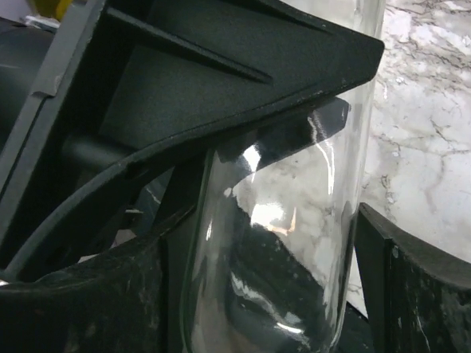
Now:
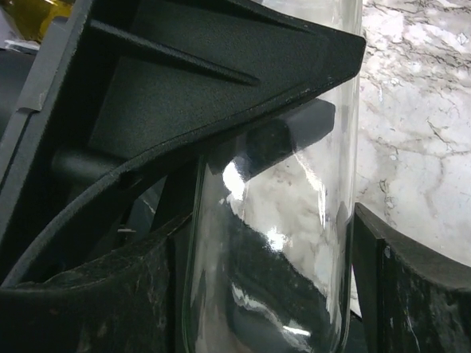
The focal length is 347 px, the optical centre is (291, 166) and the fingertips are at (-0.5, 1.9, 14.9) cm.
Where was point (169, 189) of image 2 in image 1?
[175, 180]
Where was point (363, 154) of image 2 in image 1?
[367, 150]
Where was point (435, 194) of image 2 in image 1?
[435, 191]
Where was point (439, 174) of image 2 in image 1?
[440, 172]
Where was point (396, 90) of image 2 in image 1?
[401, 88]
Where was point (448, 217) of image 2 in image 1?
[447, 213]
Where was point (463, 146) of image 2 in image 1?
[464, 145]
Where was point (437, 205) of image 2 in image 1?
[436, 201]
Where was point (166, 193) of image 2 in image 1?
[173, 183]
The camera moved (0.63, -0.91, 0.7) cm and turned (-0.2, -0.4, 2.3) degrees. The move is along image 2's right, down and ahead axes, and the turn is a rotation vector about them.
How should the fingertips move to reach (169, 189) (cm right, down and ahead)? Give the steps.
Match in image 1: (175, 180)
Lens distortion: small
Without the rotation = (175, 180) rotated by (0.2, 0.4, -2.3) degrees = (178, 183)
Disparity in x = 178 − 169 = 9 px, too small to triangulate
Depth by eye ≈ 16.8 cm
Right of the camera = (x − centre x) × depth / focal length = (169 − 291) × 16.8 / 347 = -5.9 cm
Down from the camera = (y − centre y) × depth / focal length = (189 − 166) × 16.8 / 347 = 1.1 cm
From the fingertips = (right, down, depth) − fingertips = (-5.9, 1.1, 16.8) − (-0.5, 1.9, 14.9) = (-5.4, -0.8, 1.9) cm
Would the fingertips close on that exact spot? no
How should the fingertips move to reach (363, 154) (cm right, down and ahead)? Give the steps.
Match in image 1: (367, 150)
Lens distortion: small
Without the rotation = (367, 150) rotated by (0.2, 0.4, -2.3) degrees = (369, 146)
Disparity in y = 146 − 154 = -8 px, too small to triangulate
Depth by eye ≈ 34.6 cm
Right of the camera = (x − centre x) × depth / focal length = (363 − 291) × 34.6 / 347 = 7.2 cm
Down from the camera = (y − centre y) × depth / focal length = (154 − 166) × 34.6 / 347 = -1.2 cm
From the fingertips = (right, down, depth) − fingertips = (7.2, -1.2, 34.6) − (-0.5, 1.9, 14.9) = (7.7, -3.1, 19.7) cm
Would the fingertips close on that exact spot? no
